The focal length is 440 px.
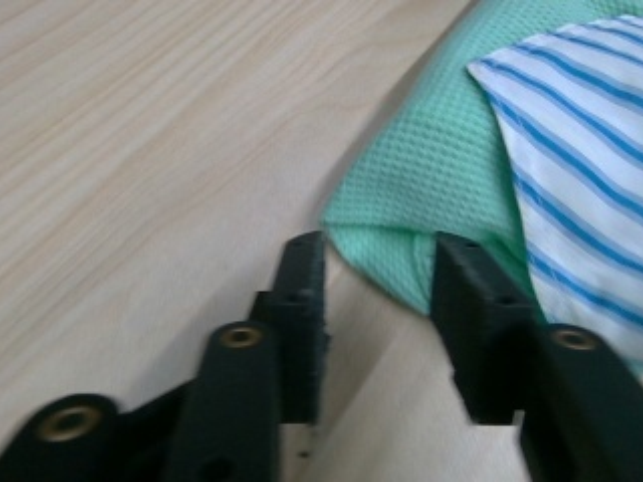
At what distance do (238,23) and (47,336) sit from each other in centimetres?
13.1

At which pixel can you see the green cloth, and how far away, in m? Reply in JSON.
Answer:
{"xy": [418, 189], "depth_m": 0.124}

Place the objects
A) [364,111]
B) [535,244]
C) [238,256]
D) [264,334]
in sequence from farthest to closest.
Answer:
[364,111]
[238,256]
[535,244]
[264,334]

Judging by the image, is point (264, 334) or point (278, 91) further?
point (278, 91)

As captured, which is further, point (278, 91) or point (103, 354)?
point (278, 91)

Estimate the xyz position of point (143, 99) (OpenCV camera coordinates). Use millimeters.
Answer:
(-63, -50, 157)

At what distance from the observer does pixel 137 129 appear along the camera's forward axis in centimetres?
15.2

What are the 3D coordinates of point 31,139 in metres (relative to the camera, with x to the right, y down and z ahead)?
(-0.096, -0.034, 0.148)

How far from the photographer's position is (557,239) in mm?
116

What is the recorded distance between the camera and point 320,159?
0.152m

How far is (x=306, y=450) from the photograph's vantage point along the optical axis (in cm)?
11.8

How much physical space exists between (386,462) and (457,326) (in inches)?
2.22

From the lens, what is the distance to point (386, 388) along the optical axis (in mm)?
125

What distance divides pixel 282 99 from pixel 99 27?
76 millimetres

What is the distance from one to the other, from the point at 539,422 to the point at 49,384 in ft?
0.396

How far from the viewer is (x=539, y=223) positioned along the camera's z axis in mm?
116

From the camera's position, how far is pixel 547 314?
4.40 inches

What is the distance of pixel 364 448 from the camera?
119 millimetres
